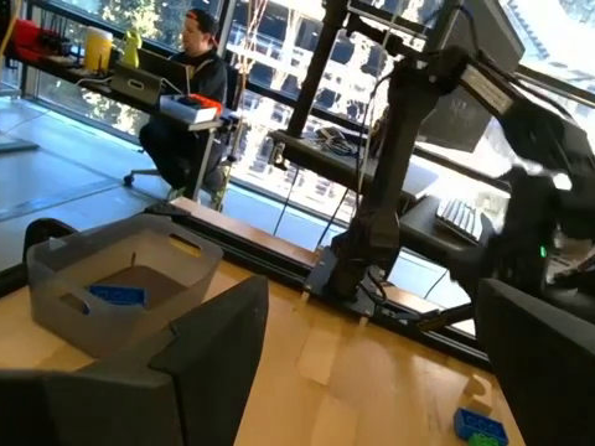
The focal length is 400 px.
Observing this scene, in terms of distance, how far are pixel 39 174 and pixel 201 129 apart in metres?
1.385

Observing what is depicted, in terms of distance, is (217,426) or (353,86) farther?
(353,86)

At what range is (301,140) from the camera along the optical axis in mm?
1235

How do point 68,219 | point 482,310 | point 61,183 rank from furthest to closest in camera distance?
point 61,183 > point 68,219 > point 482,310

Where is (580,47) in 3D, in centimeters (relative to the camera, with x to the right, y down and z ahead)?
(221.9, -137.8, 293.4)

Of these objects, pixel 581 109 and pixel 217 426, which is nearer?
pixel 217 426

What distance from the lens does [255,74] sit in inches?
136.56

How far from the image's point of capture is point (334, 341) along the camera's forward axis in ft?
2.053

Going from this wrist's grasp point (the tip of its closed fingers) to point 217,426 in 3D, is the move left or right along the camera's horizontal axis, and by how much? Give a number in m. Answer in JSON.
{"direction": "left", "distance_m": 0.035}

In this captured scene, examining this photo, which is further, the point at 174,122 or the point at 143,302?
the point at 174,122

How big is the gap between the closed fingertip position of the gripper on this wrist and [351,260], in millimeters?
570

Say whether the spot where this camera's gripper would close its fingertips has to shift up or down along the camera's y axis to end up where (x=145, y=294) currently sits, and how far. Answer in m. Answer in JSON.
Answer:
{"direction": "down", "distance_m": 0.074}

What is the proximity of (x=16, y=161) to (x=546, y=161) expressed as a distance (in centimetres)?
329.0

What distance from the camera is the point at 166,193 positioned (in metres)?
3.165

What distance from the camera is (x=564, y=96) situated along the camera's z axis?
10.037 ft

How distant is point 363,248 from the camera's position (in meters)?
0.650

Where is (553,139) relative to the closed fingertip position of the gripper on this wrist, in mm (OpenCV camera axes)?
(256, -111, 300)

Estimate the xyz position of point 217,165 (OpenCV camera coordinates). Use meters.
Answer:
(-0.499, -0.365, 2.598)

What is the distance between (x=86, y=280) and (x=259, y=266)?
27.9 centimetres

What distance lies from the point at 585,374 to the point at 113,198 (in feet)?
10.004

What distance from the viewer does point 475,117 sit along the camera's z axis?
1192 millimetres

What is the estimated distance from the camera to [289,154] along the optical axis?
1.231 metres

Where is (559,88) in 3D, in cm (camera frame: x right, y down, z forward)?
(212.4, -109.3, 305.3)

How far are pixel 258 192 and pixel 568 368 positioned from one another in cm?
359.9

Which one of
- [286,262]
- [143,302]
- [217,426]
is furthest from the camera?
[286,262]

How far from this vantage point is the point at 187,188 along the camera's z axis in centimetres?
248.6

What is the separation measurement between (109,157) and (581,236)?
142.00 inches
